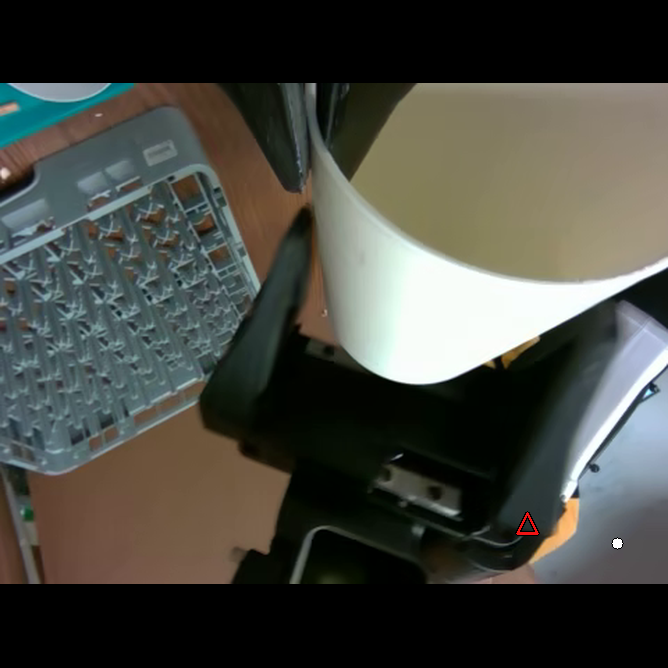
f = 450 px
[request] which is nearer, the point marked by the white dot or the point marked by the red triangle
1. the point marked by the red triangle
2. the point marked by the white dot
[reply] 1
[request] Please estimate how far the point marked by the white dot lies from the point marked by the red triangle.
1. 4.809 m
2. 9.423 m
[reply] 1
